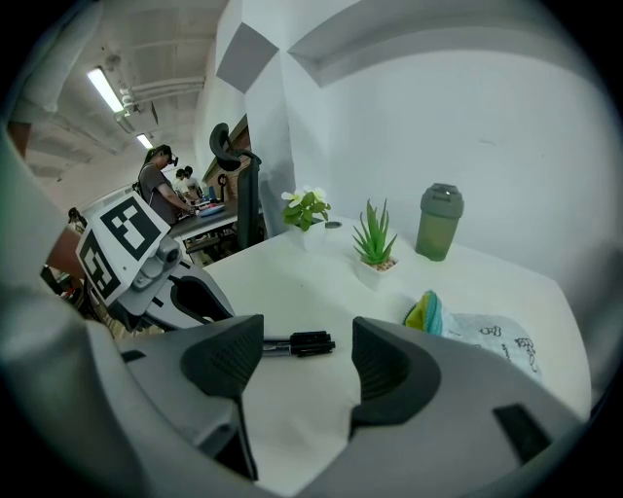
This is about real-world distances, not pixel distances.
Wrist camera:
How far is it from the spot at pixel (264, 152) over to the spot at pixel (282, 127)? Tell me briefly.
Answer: Looks like 7.9 in.
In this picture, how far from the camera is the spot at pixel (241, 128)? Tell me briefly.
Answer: 39.9 in, roughly.
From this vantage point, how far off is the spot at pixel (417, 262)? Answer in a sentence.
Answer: I'd estimate 10.6 in.
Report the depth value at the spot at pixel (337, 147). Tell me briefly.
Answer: About 21.8 in.
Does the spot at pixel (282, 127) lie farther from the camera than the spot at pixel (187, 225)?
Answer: Nope
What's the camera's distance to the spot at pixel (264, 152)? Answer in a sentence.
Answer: It's about 25.3 in away.
